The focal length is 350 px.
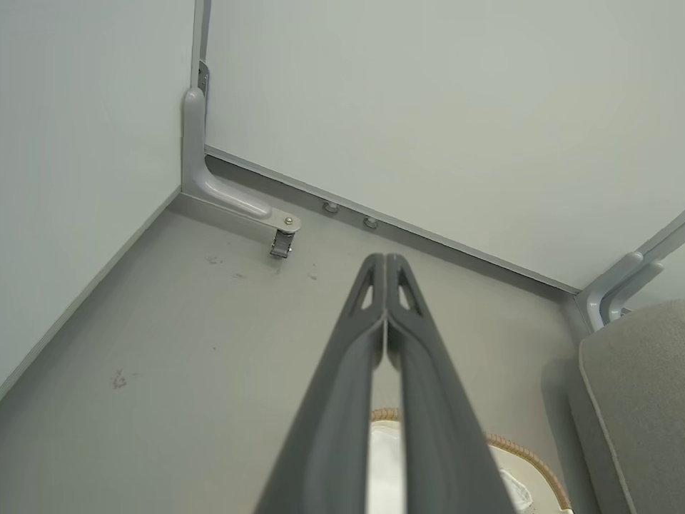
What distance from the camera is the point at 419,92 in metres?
0.57

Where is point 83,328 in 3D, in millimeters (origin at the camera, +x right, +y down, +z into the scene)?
(-357, 98, 505)

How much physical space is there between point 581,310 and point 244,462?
2.677 feet

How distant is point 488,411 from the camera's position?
0.61 metres

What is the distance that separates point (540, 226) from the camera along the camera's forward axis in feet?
2.36

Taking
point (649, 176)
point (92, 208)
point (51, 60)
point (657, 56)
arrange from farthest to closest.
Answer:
point (649, 176) → point (657, 56) → point (92, 208) → point (51, 60)

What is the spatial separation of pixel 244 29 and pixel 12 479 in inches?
25.75

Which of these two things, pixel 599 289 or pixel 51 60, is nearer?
pixel 51 60

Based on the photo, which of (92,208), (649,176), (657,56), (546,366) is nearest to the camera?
(92,208)

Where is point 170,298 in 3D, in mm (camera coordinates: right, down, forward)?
(-270, 64, 574)

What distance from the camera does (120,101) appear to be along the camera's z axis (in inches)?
14.65

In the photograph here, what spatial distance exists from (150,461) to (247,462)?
0.370 ft

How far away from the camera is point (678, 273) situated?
744mm

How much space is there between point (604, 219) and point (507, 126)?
321mm

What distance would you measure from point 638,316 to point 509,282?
1.169 ft

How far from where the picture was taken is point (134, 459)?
16.83 inches

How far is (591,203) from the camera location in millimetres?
660

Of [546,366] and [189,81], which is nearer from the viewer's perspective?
[189,81]

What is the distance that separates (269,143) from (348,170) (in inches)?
6.42

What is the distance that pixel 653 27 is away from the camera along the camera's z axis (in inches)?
17.40

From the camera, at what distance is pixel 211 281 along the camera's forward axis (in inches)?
24.23

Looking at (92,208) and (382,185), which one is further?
(382,185)

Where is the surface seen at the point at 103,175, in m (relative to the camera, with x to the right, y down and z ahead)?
(-0.263, -0.090, 0.397)
